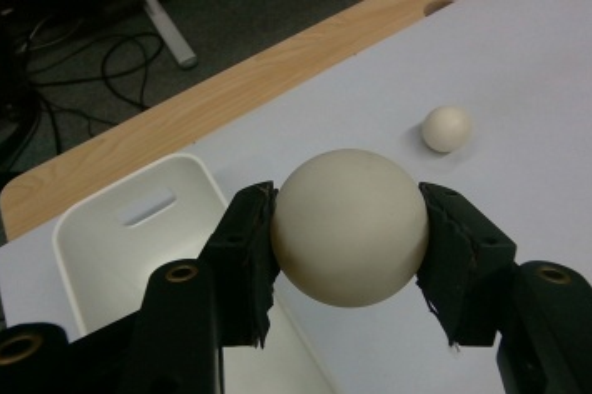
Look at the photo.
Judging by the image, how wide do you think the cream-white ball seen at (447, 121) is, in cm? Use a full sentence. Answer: Edge to edge, the cream-white ball seen at (447, 121) spans 4.1cm.
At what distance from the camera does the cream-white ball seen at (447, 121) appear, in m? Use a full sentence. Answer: The range from the camera to the cream-white ball seen at (447, 121) is 0.302m.
